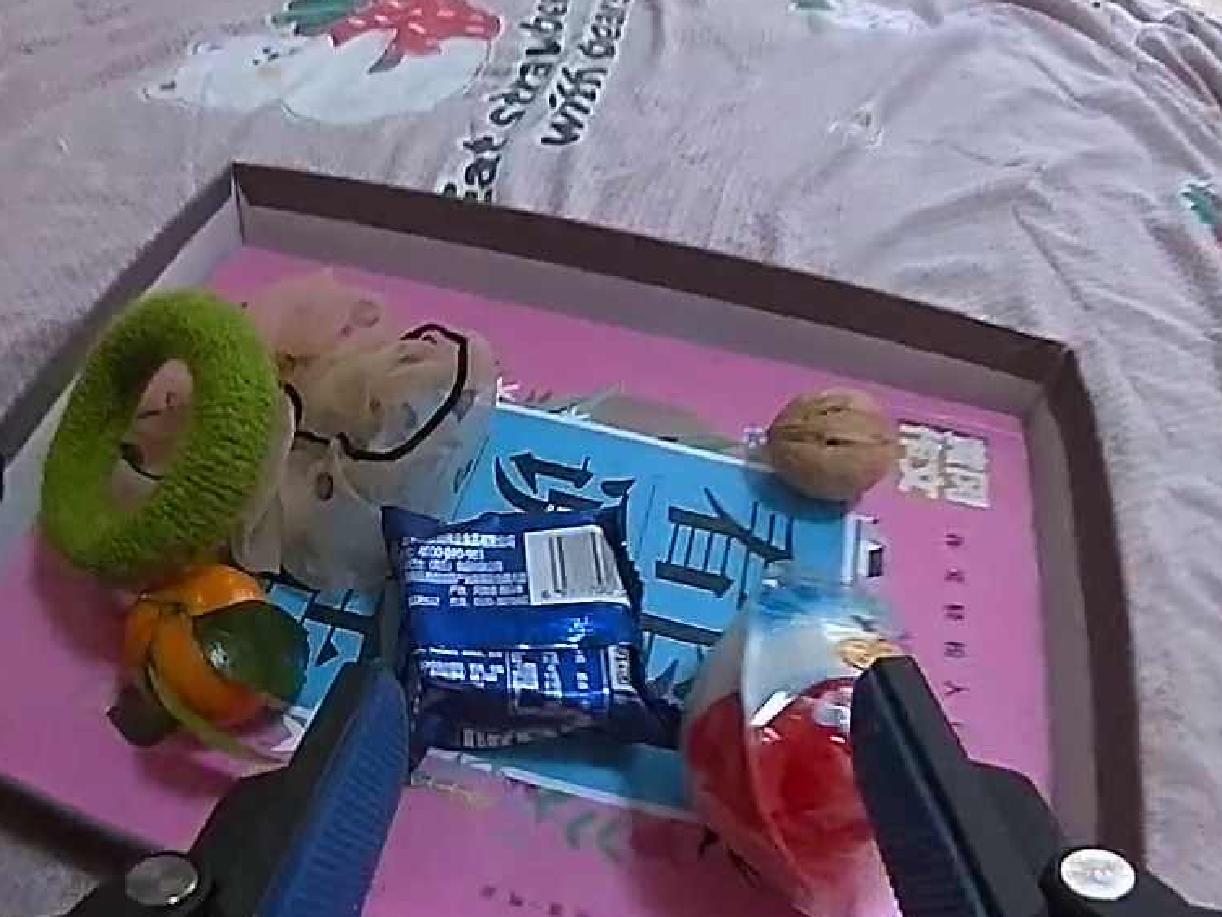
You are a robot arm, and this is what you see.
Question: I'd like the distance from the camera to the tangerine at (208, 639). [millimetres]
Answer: 198 millimetres

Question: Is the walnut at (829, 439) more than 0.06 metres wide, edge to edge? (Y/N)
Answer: N

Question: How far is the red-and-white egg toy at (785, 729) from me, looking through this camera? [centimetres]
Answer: 18.2 centimetres

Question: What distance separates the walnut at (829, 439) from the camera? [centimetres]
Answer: 27.4 centimetres

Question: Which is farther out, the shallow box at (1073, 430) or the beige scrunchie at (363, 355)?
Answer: The shallow box

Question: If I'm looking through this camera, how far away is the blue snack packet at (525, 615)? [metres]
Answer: 0.220 metres

